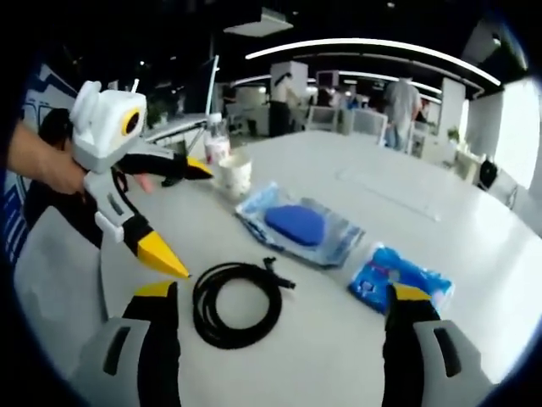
Compute the depth of the paper cup at <235, 174> in camera coordinates. -> The paper cup at <235, 174> appears at a camera distance of 32.4 cm.
I'm trying to figure out how much farther back the plastic bottle at <218, 144> is than the blue lid at <301, 225>. Any idea? -> How much farther the plastic bottle at <218, 144> is than the blue lid at <301, 225> from the camera: 6.7 cm.
The spot at pixel <426, 186> is how far from the camera? -> Measured from the camera, the spot at pixel <426, 186> is 44.0 cm away.
What is the Euclidean distance between the thin white strip at <389, 191> and the blue lid at <301, 225>? -> As the crow flies, the thin white strip at <389, 191> to the blue lid at <301, 225> is 29.0 cm.
